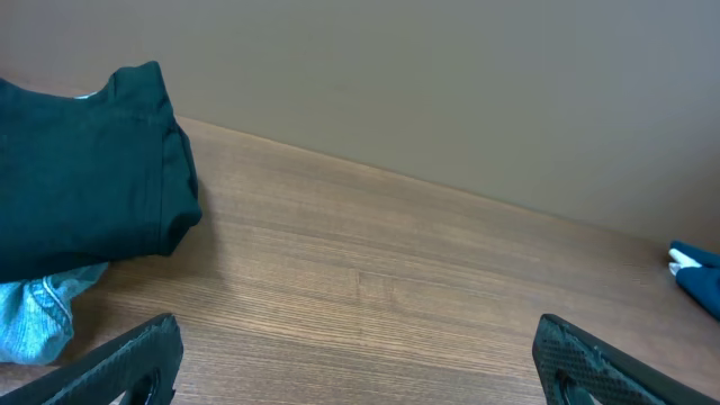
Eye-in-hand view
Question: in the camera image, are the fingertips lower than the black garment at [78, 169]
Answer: Yes.

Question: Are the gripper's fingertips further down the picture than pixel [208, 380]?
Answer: No.

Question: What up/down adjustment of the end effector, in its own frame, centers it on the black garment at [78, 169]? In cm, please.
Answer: 2.0 cm down.

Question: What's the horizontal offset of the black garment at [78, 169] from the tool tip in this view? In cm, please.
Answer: 20.4 cm left.

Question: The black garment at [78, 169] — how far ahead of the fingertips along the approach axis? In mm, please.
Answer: 173 mm.

